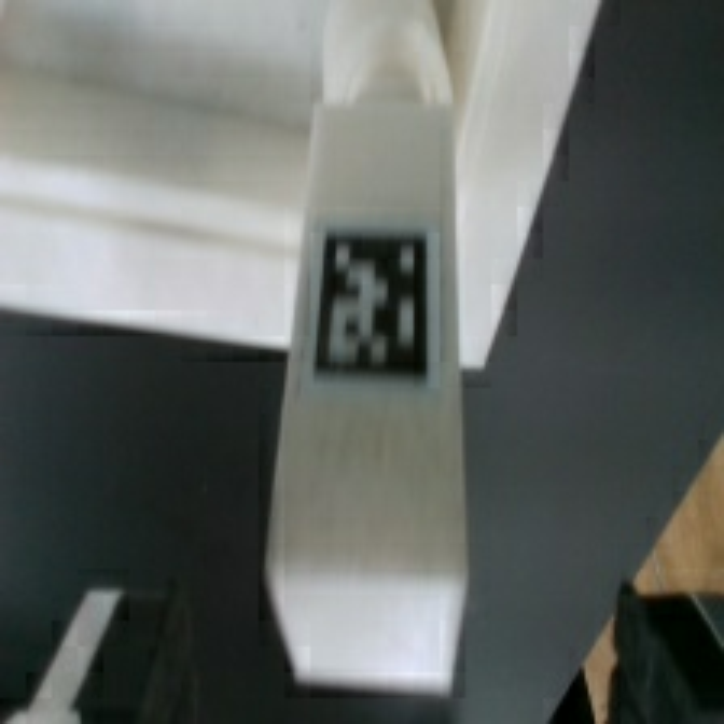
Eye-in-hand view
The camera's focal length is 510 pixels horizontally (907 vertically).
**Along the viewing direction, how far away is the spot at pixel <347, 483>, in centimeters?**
around 8.4 centimeters

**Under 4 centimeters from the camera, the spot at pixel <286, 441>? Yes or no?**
no

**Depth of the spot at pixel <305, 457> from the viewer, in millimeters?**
around 86 millimeters

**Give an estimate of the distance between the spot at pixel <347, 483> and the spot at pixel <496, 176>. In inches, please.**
around 3.2 inches

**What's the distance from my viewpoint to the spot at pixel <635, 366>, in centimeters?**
around 22.4 centimeters

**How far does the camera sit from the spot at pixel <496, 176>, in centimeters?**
around 14.4 centimeters

